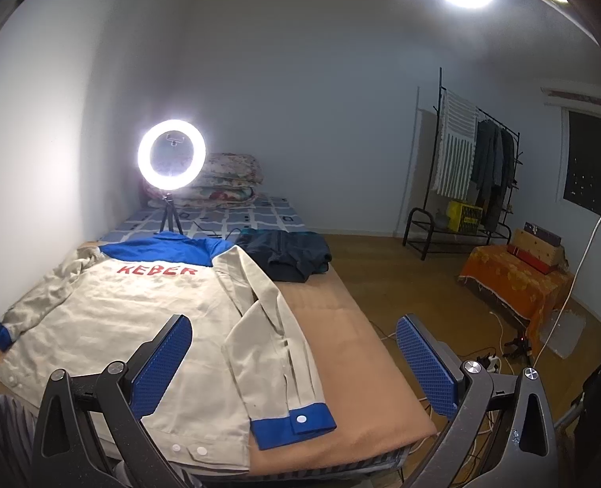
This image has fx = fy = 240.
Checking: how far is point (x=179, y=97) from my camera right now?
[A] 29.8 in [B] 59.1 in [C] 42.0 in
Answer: B
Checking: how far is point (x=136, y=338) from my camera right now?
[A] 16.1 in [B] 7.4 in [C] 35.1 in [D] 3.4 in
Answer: A
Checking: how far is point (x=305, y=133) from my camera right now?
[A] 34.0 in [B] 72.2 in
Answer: B
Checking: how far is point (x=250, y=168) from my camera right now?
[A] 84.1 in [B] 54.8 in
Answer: B
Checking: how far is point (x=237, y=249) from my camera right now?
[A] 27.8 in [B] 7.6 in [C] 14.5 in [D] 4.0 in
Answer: A
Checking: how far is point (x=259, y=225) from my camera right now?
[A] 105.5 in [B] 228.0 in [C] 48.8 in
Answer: C
